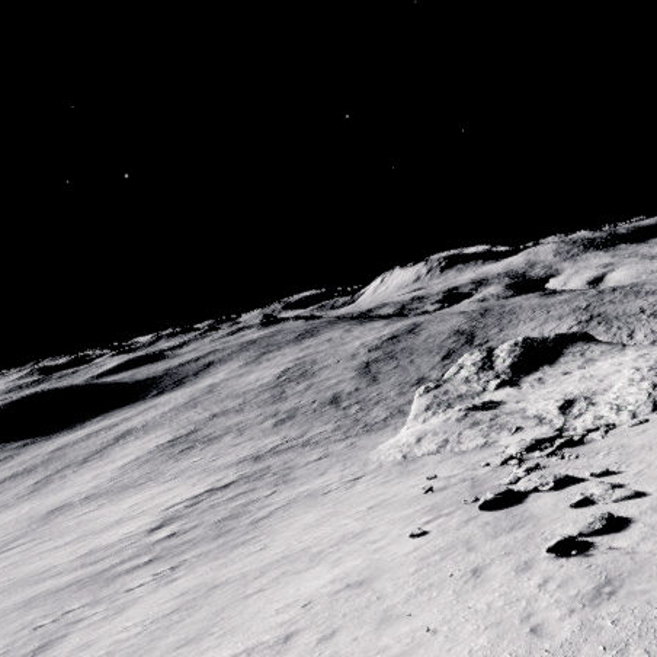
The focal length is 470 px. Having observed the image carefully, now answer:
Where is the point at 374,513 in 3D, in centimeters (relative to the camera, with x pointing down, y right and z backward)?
(712, 183, -1836)

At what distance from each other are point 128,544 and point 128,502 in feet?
49.3

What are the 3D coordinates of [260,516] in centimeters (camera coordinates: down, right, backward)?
(938, -329, -2417)

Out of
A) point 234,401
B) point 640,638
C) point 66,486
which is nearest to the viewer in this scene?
point 640,638

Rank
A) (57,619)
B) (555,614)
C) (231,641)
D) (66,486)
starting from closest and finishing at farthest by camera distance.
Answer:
1. (555,614)
2. (231,641)
3. (57,619)
4. (66,486)

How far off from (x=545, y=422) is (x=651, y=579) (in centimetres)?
2036

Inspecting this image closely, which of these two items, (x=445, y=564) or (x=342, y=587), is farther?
(x=342, y=587)

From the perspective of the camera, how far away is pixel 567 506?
39.2ft

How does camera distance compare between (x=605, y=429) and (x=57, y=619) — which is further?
(x=605, y=429)

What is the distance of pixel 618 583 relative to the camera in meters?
7.71

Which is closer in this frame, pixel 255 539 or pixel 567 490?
pixel 567 490

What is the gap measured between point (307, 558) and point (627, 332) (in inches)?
2177

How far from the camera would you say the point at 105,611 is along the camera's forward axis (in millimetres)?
16753

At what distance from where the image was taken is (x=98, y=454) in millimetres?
75398

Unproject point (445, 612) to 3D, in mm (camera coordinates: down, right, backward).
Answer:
(5227, 2187, -8841)

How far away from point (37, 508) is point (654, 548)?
2416 inches

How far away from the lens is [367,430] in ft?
146

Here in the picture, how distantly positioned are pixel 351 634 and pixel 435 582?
214 centimetres

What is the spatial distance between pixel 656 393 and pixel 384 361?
56.9 m

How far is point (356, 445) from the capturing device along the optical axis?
3902cm

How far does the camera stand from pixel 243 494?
3109 centimetres

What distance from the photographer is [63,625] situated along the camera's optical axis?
1668 cm

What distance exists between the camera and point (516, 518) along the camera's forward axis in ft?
40.8
